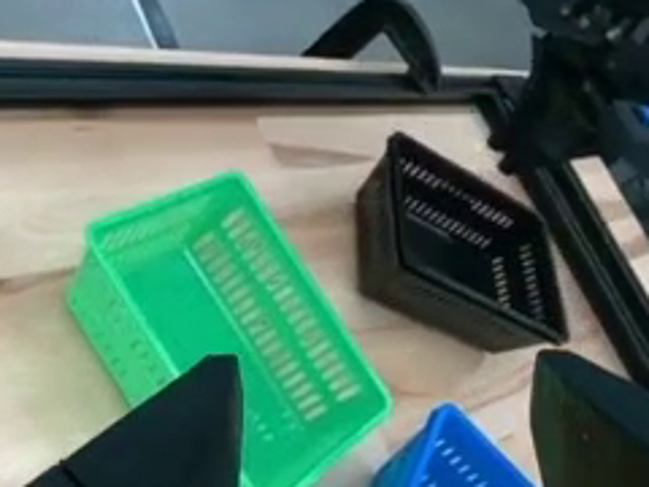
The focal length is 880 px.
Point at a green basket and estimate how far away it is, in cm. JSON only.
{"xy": [193, 288], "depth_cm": 48.6}
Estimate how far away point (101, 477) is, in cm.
7.2
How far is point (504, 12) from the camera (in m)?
3.34
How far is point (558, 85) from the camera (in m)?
0.55
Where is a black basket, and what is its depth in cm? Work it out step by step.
Position in the image: (469, 234)
Edge pixels: (357, 199), (563, 313)
Span in pixels = √((563 − 357)² + (313 − 199)²) = 235 px
Physical span ≈ 16.9 cm
Distance from the camera = focal length × physical span / span in pixels = 880 × 16.9 / 235 = 63.3 cm
